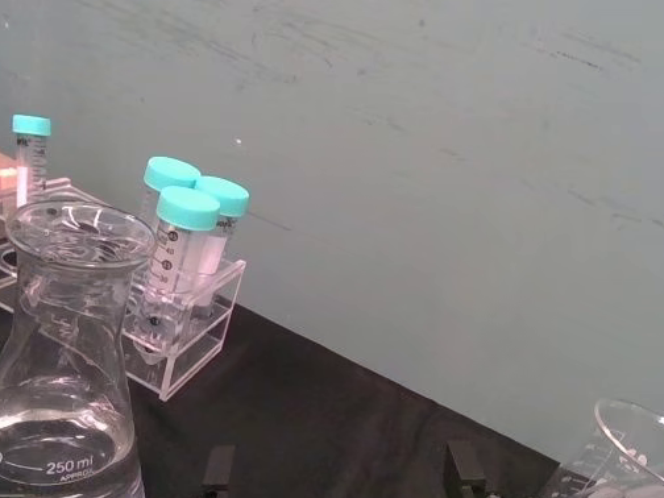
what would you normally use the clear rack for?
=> holding tubes upright
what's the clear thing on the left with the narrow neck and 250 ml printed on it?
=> it's a conical flask with some clear liquid in it.
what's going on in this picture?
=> some clear lab glassware and a clear rack of capped plastic tubes sit on a black surface in front of a scuffed grey wall.
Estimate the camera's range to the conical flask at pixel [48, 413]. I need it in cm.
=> Roughly 17.4cm
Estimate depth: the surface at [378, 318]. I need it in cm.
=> Roughly 73.0cm
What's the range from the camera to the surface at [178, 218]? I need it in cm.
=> Roughly 28.0cm
